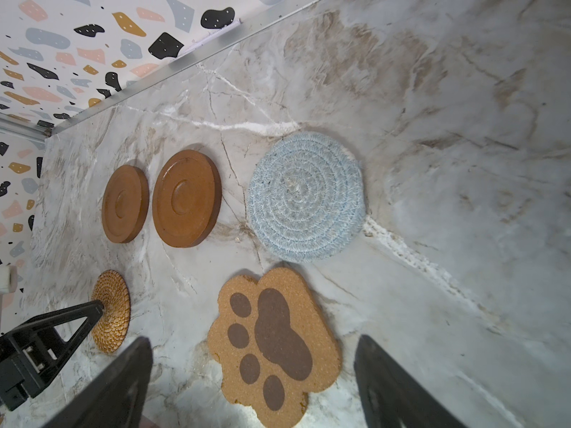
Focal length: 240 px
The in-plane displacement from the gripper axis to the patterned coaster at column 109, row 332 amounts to 20.3 cm to the left and 20.4 cm down.
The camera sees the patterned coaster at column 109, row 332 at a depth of 33.7 cm.
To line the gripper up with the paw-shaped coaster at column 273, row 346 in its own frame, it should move 1.6 cm to the right and 9.6 cm down.
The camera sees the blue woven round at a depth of 20.1 cm.
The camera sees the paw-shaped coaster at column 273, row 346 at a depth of 20.1 cm.
